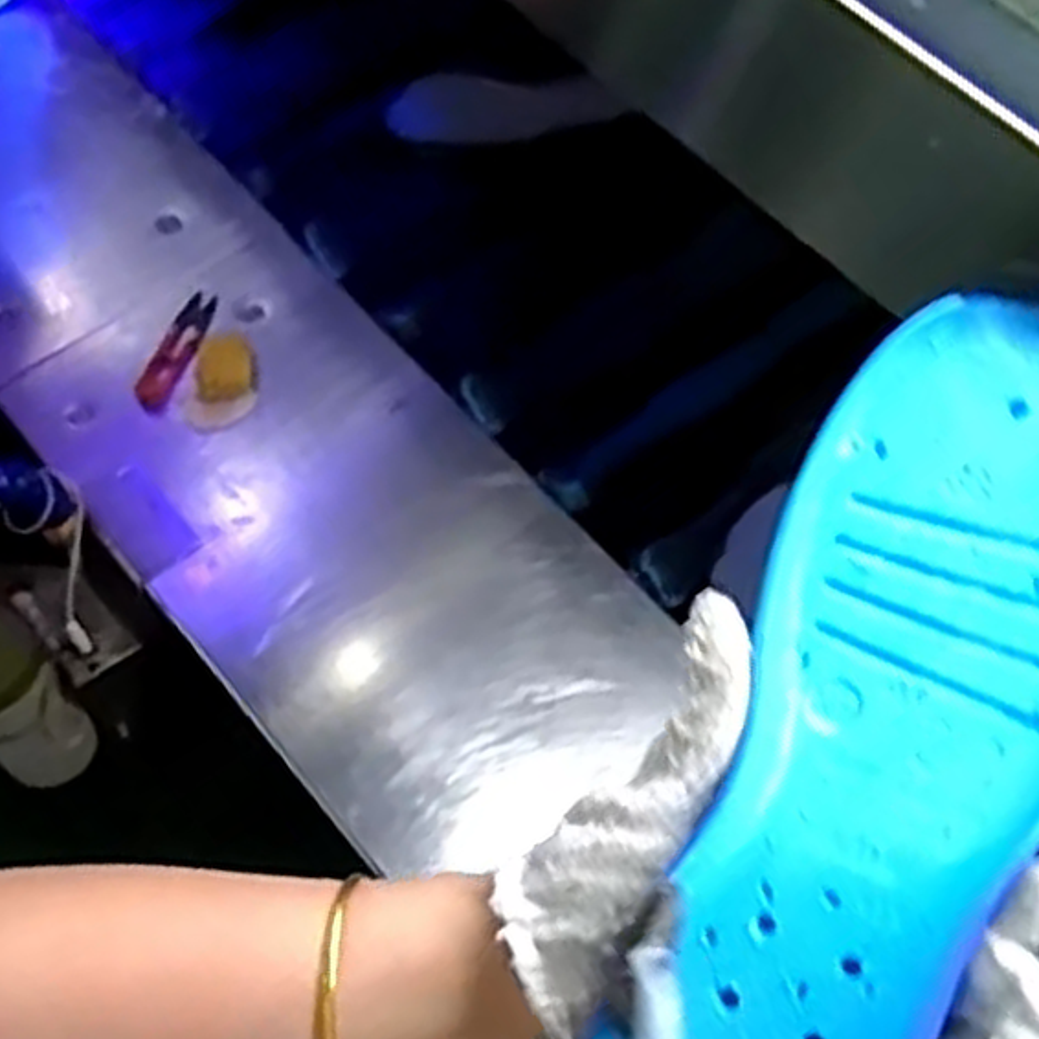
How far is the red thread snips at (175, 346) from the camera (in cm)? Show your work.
Opposite edges: (213, 294), (140, 408)
Actual size ≈ 9.2 cm
Size in the image = √((213 - 140)² + (408 - 294)²) = 135 px
Focal length ≈ 1270 px
Distance = focal length × actual size / size in the image = 1270 × 9.2 / 135 = 86.5 cm
